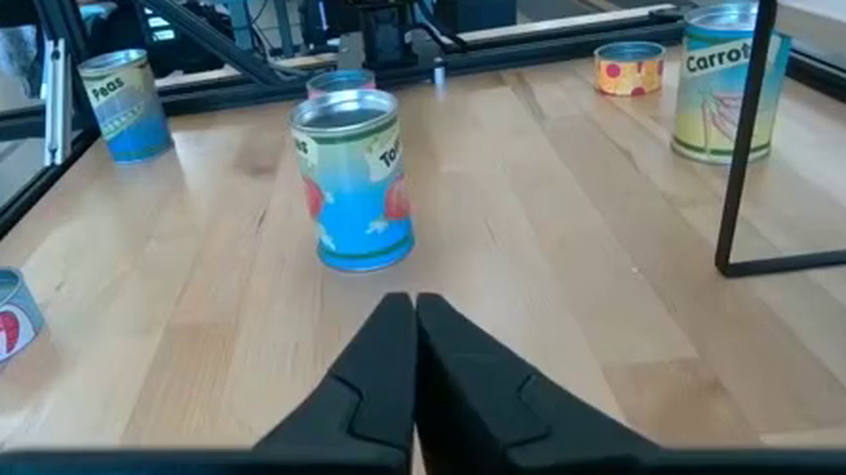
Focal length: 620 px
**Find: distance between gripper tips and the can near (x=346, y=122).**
268mm

